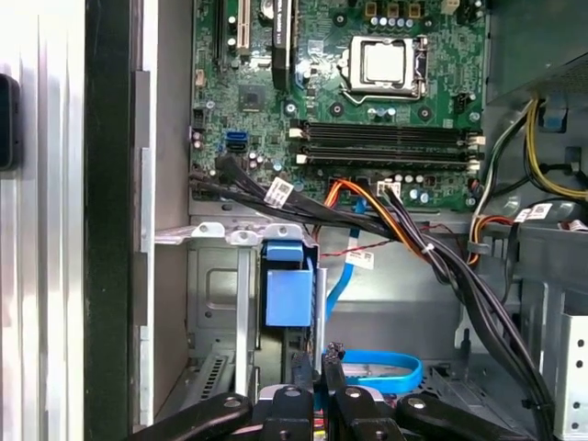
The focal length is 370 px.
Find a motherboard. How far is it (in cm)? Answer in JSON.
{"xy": [317, 91], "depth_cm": 30.2}
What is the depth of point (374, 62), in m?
0.298
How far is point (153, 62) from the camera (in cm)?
15.1
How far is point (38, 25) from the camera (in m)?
0.310
